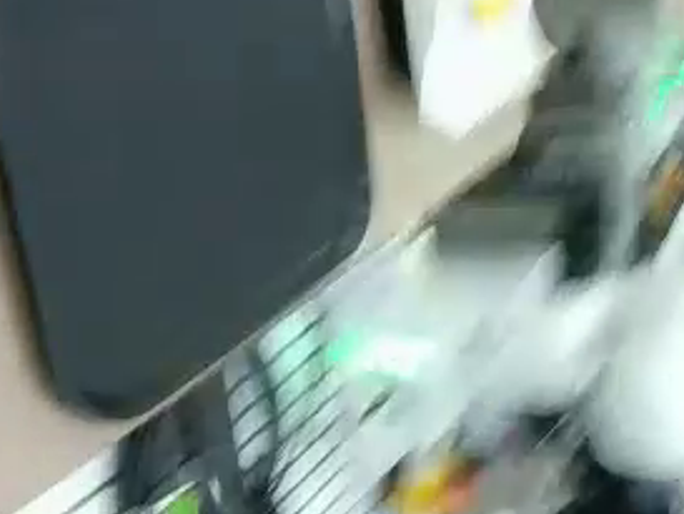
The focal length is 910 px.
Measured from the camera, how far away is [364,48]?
0.715m

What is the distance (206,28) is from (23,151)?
0.165 m

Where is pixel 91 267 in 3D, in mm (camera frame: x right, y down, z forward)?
(-135, 6, 477)

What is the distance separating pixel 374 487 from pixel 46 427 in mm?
704

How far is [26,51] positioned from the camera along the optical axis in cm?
42.8

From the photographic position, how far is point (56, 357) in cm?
45.4

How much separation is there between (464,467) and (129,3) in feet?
3.246

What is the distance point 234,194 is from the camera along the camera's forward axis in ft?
1.919

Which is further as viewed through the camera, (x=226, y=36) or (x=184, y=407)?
(x=184, y=407)

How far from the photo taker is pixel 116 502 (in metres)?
0.709

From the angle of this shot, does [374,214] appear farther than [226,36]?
Yes

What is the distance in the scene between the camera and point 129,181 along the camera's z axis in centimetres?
49.8

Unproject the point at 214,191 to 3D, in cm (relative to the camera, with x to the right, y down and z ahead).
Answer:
(-8.1, -4.0, 56.9)

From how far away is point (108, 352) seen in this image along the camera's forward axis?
1.617 feet

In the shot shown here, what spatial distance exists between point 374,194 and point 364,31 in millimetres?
134

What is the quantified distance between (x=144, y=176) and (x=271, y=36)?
158 millimetres

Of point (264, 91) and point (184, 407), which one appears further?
point (184, 407)

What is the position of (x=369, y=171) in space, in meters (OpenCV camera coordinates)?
(0.022, -0.069, 0.736)

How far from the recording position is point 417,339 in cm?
112.9

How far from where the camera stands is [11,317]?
1.421 feet

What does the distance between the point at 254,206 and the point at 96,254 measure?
0.480 feet
